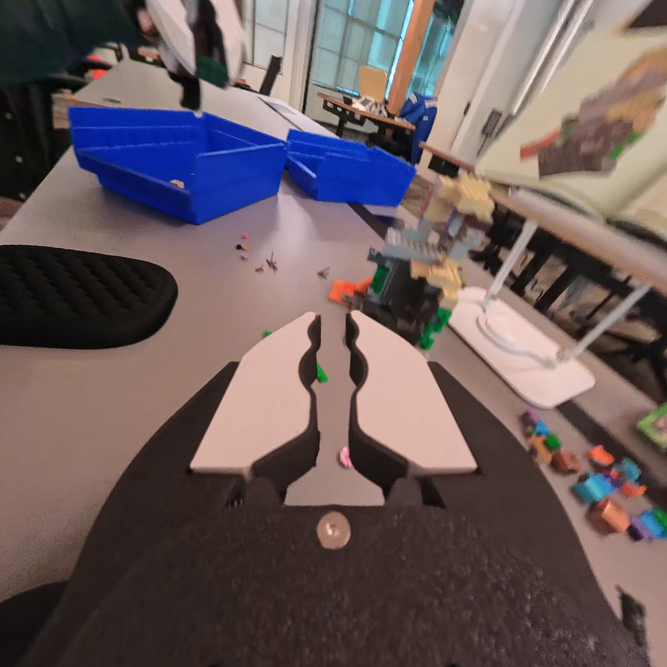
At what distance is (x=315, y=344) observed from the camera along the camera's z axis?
4.63 inches

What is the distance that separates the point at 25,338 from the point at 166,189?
0.279 metres

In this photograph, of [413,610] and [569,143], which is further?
[569,143]

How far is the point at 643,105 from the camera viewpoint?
0.280m

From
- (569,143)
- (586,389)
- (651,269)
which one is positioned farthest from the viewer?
(586,389)

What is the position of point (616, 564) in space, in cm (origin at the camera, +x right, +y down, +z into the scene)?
(21.9, 17.9, 21.7)

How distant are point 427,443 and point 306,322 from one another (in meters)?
0.067

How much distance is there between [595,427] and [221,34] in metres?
0.554

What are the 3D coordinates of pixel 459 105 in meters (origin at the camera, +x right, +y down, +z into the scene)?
(2.017, -3.648, 4.483)

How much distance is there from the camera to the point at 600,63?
327 mm

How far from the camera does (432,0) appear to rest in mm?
3232

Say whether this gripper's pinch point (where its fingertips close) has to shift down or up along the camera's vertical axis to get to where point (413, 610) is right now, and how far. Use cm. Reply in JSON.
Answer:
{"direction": "down", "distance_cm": 4.9}

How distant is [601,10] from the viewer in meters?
3.263

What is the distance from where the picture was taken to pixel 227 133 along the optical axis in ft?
1.992

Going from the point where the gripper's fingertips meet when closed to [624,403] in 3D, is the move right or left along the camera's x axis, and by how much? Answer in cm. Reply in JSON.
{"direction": "right", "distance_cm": 39.0}

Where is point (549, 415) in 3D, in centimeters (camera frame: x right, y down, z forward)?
(24.8, 9.4, 32.1)

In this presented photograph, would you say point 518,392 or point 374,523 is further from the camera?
point 518,392

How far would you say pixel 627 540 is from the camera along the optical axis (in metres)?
0.234

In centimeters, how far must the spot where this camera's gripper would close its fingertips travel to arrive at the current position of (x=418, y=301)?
24.7

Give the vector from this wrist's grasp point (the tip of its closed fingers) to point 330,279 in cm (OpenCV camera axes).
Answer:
(-0.5, -7.3, 27.8)

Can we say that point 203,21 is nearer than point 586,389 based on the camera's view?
Yes

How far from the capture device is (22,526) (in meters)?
0.151

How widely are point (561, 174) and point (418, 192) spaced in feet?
14.882

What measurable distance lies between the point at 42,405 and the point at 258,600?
0.820ft

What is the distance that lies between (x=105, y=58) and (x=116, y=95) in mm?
3839

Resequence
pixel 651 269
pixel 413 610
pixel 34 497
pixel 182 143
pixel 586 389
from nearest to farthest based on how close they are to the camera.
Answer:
pixel 413 610 → pixel 34 497 → pixel 651 269 → pixel 586 389 → pixel 182 143

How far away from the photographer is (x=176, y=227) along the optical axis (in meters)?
0.422
